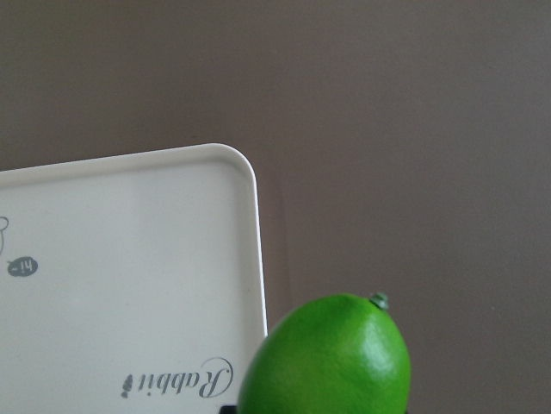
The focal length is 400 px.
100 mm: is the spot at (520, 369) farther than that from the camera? Yes.
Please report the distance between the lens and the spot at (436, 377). 26.5 cm.
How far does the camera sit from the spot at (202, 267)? 30.0 cm.
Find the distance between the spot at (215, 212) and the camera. 30.4 cm.
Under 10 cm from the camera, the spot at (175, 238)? No.
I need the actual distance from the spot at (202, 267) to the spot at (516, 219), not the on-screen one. 22.3 cm.
